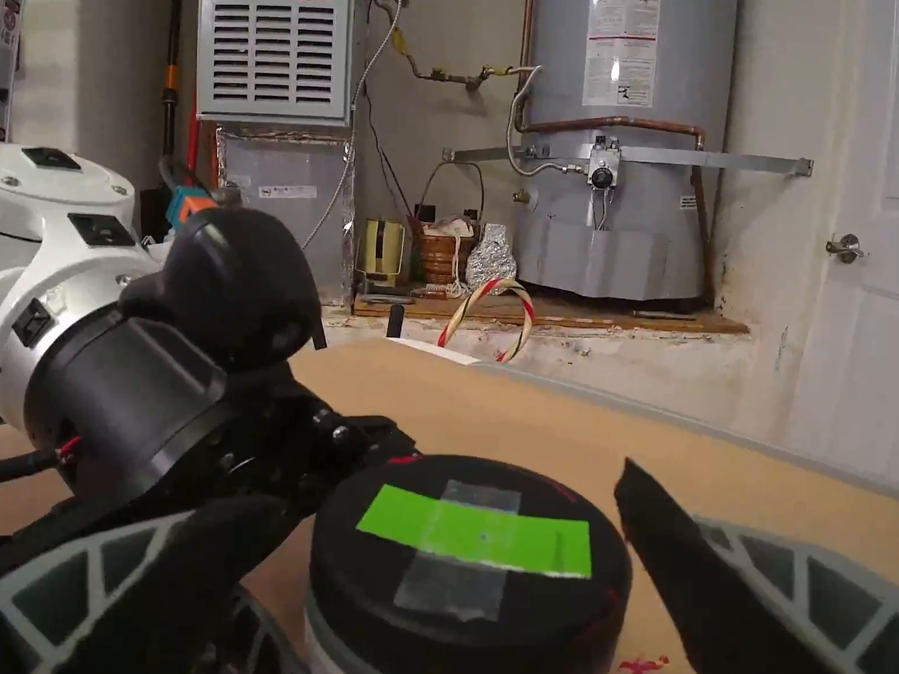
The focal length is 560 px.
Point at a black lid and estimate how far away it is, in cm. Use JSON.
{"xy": [553, 632], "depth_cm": 9.1}
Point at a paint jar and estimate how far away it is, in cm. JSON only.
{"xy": [466, 600], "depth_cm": 9.6}
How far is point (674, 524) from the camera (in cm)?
9.5
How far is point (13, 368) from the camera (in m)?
0.163
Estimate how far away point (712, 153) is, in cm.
144.6
